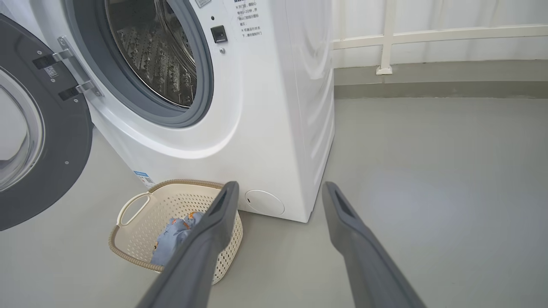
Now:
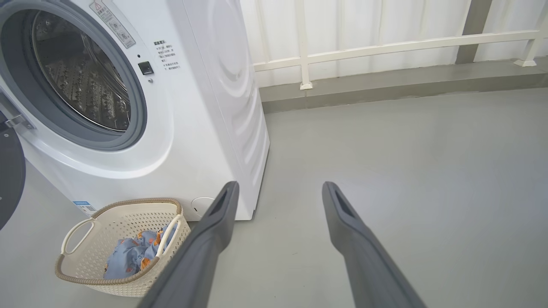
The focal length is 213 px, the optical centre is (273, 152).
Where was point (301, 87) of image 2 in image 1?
[378, 71]
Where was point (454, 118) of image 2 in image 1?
out of view
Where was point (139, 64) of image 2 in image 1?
[212, 29]
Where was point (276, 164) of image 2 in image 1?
[340, 160]
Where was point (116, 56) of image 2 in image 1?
[188, 18]
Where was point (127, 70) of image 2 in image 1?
[198, 36]
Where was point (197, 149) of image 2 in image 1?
[263, 137]
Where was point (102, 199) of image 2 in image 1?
[160, 174]
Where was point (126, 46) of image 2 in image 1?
[200, 5]
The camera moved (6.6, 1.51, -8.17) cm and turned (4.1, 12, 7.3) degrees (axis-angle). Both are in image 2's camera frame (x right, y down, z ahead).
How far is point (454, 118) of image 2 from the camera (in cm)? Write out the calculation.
Same point in image 1: out of view, so can't triangulate
Depth by eye ~ 85.8 cm
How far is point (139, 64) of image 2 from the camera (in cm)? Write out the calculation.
Same point in image 1: (212, 29)
Lens distortion: small
Without the rotation = (212, 29) rotated by (-4.1, -12, -7.3) degrees = (148, 50)
Disparity in y = 50 - 64 = -14 px
Pixels from centre = 50 - 152 = -102 px
Depth = (focal length * move down - pixels from centre * move ahead) / disparity = (213 * 1.51 - (-102) * (-8.17)) / (-14) = (321.63 - 833.34) / (-14) = -511.71 / (-14) = 36.6 cm
